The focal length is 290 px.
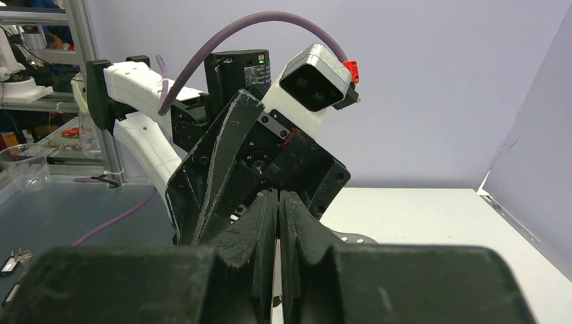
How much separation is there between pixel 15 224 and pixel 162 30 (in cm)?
50.9

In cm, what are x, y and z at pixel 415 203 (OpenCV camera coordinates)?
(35.4, 11.3, 78.4)

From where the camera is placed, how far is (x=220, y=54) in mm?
279

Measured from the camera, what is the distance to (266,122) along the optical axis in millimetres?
233

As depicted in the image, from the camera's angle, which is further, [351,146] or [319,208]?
[351,146]

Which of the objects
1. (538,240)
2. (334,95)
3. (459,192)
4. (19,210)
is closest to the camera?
(334,95)

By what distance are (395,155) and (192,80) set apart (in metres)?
0.559

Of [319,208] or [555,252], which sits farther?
[555,252]

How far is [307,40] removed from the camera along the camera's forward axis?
2.061 ft

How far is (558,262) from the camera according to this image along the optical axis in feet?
2.108

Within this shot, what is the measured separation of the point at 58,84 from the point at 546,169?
165.6 centimetres

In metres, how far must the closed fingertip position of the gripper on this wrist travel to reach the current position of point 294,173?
0.099

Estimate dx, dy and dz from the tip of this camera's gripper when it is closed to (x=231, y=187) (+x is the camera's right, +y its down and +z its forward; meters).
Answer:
(-0.040, 0.003, 0.091)

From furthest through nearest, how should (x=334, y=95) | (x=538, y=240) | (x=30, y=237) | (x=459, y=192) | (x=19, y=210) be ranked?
(x=459, y=192)
(x=538, y=240)
(x=19, y=210)
(x=30, y=237)
(x=334, y=95)

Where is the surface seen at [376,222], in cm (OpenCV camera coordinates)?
(22.4, 14.6, 70.5)

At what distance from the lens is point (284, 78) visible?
0.757 ft

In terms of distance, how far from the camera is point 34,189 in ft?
2.313

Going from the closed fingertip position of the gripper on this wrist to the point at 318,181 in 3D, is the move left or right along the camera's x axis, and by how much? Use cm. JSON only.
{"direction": "right", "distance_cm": 3.2}

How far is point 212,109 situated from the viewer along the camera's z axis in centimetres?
31.8

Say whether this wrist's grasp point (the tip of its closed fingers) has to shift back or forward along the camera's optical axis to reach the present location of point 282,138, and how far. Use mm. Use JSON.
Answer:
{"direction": "forward", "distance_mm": 89}

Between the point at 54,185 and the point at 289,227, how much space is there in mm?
852

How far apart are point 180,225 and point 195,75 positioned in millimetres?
512

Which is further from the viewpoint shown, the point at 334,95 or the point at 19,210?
the point at 19,210

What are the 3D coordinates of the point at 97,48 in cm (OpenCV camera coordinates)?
(-39.3, -23.7, 61.1)

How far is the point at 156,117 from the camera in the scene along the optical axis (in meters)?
0.400

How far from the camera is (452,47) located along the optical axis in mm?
663

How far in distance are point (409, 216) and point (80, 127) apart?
0.906 m
